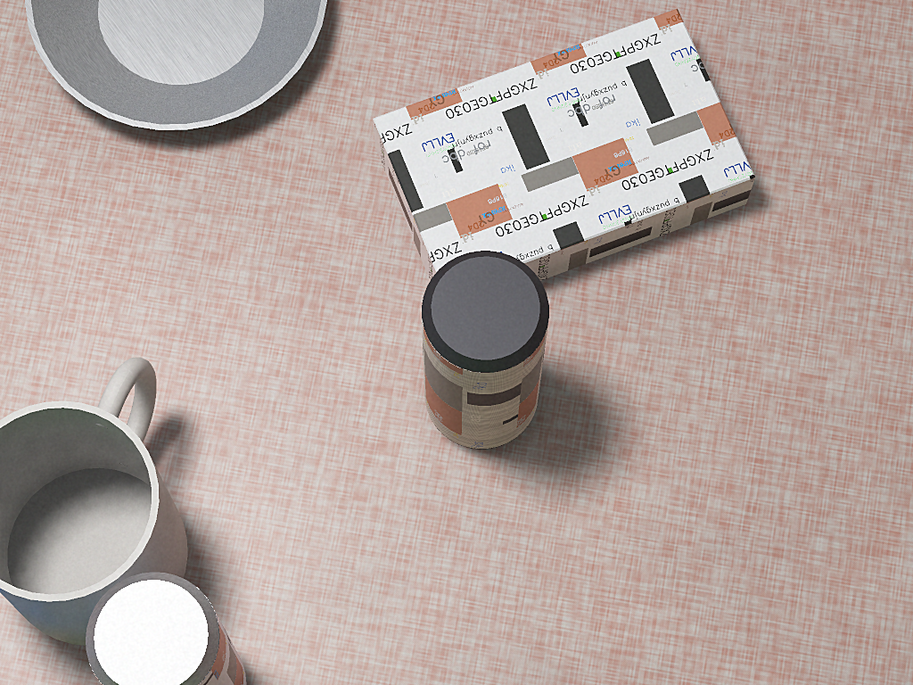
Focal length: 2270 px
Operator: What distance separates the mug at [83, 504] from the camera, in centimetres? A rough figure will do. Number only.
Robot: 104
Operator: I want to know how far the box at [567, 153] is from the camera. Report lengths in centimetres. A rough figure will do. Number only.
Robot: 106
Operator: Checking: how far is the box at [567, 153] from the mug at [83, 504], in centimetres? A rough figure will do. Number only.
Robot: 28
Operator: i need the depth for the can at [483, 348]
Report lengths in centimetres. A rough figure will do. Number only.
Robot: 93
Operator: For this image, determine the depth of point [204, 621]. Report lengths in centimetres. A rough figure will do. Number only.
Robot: 90
